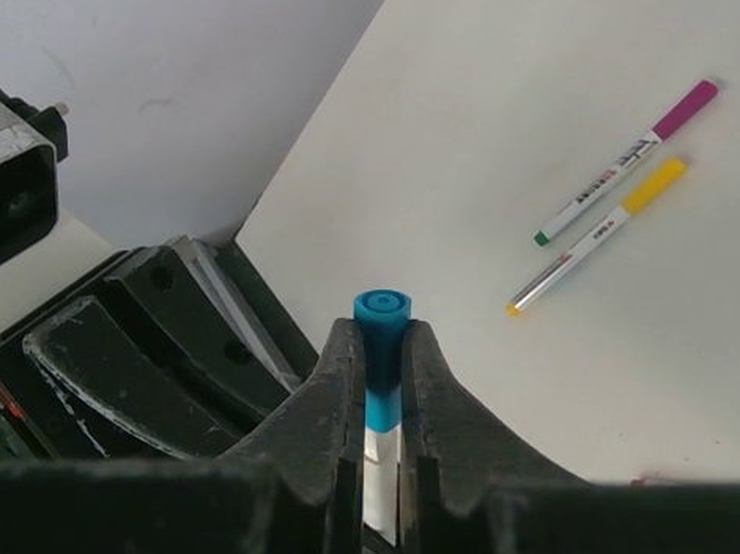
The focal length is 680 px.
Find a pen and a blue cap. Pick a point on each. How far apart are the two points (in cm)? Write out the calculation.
Pen: pixel (696, 98), depth: about 40.7 cm
Blue cap: pixel (381, 309), depth: about 13.6 cm
Gap across the image: about 21.2 cm
Depth gap = 40.7 - 13.6 = 27.1 cm
Distance = sqrt(gap across the image^2 + depth gap^2) = sqrt(21.2^2 + 27.1^2) = 34.4 cm
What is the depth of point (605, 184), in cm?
42.8
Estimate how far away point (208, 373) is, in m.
0.205
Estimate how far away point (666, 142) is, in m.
0.415
